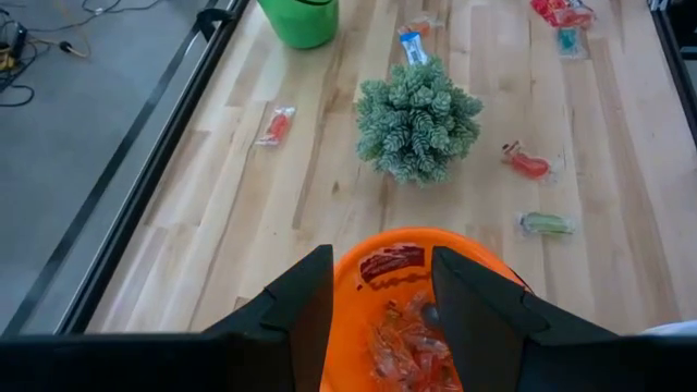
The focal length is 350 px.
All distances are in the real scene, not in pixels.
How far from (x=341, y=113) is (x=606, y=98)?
1.238 ft

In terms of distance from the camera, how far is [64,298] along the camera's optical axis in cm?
142.3

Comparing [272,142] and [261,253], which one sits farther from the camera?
[272,142]

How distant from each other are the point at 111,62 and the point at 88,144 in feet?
2.118

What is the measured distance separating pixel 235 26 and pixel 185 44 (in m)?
1.761

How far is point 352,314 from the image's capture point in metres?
0.326

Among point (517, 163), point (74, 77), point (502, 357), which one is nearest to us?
point (502, 357)

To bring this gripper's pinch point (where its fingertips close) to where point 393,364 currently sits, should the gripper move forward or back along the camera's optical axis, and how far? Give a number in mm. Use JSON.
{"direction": "forward", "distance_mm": 216}

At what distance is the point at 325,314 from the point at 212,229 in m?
0.432

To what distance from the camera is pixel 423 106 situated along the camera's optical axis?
0.365 meters

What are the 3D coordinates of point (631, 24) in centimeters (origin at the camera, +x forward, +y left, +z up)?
(54.9, -44.0, 27.5)

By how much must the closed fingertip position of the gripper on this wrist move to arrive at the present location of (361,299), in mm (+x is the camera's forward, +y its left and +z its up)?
(226, 1, -76)

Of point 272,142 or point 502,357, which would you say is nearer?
point 502,357

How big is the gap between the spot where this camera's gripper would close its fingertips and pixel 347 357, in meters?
0.231

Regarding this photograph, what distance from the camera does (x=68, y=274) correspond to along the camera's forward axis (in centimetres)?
147.7

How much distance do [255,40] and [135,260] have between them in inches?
17.34

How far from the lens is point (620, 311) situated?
1.187 ft

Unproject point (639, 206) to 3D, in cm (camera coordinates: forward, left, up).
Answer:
(41.1, -33.9, -0.8)

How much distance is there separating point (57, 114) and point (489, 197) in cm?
247.6

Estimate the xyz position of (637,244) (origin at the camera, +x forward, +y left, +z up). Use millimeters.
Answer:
(391, -321, -50)

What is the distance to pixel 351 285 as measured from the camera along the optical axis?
311 mm

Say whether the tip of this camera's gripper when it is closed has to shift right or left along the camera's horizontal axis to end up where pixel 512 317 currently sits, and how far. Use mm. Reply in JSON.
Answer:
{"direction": "right", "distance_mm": 19}

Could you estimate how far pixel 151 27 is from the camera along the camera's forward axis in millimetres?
2281

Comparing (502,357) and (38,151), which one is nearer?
(502,357)

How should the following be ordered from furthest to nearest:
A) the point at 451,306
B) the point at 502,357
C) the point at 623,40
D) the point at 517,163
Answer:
the point at 623,40 → the point at 517,163 → the point at 451,306 → the point at 502,357

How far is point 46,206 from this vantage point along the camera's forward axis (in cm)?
168.4

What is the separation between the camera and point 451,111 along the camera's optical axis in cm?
37.4
